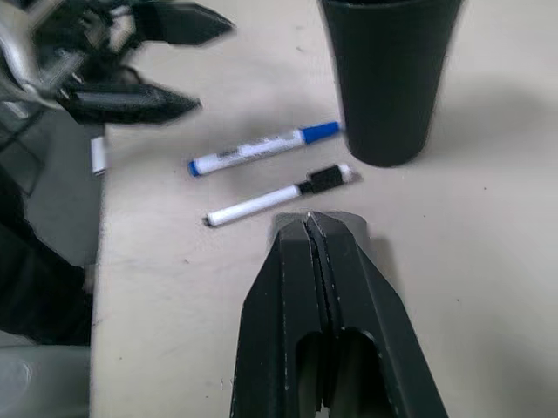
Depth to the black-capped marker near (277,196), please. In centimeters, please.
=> Approximately 24.3 cm.
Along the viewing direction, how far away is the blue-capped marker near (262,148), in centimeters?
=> Approximately 27.7 cm.
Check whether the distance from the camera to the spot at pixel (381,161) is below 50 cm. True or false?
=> True.
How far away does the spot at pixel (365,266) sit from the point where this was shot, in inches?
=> Approximately 2.7 in.
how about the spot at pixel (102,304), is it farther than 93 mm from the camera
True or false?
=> True.
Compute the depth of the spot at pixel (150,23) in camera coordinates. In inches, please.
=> Approximately 9.4 in.
